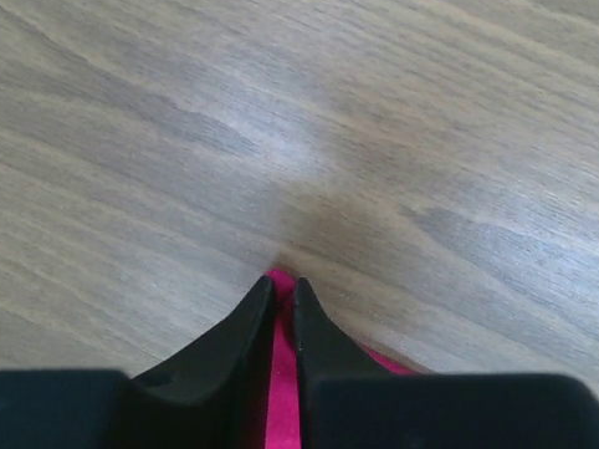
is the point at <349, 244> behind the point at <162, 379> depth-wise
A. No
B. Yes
B
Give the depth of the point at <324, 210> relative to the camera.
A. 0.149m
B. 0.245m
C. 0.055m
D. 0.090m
A
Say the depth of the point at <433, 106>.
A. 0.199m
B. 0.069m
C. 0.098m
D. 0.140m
D
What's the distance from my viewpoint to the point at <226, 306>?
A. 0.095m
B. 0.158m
B
